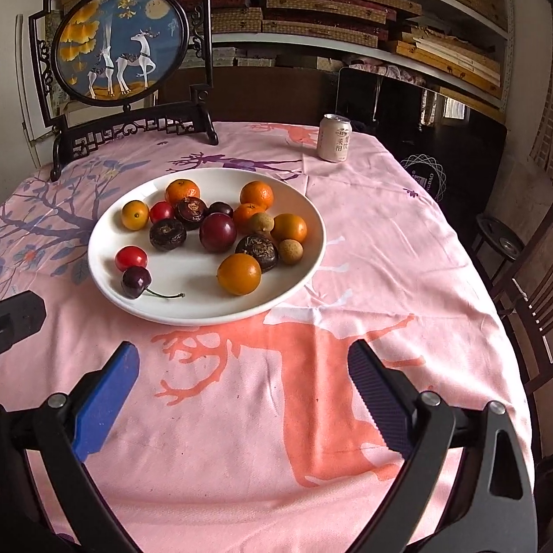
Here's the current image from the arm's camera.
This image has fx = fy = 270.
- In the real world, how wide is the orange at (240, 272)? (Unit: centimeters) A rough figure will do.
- I'd say 4 cm.
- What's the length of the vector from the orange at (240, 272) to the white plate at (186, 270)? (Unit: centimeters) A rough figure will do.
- The distance is about 7 cm.
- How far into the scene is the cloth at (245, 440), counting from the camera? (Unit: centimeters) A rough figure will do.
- That's 16 cm.
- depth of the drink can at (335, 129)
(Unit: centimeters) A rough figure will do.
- Estimated at 44 cm.
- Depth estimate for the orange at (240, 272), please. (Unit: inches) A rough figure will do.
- 9 in.
